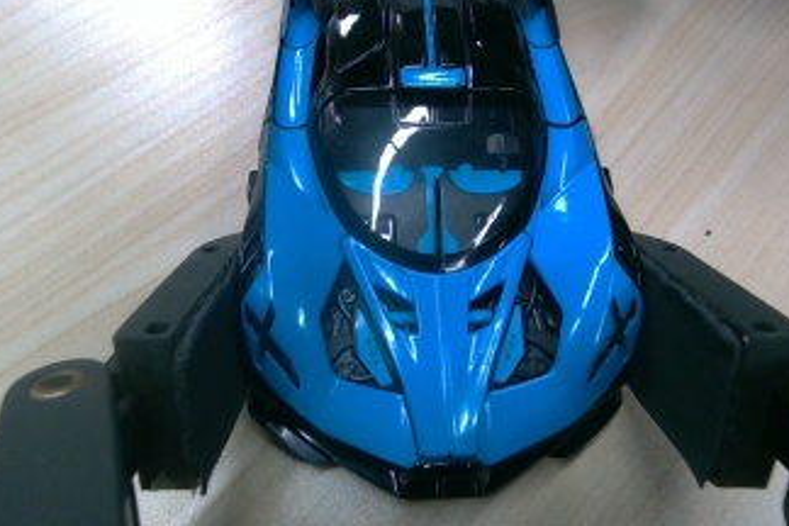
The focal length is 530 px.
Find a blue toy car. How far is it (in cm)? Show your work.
Position in the image: (441, 308)
Opposite edges: (249, 219), (622, 219)
Size in the image = 622 - 249 = 373 px
Actual size ~ 5.9 cm
Distance = focal length * actual size / size in the image = 530 * 5.9 / 373 = 8.4 cm
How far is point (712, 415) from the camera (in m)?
0.067
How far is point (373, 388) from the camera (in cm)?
7.4
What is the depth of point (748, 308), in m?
0.067
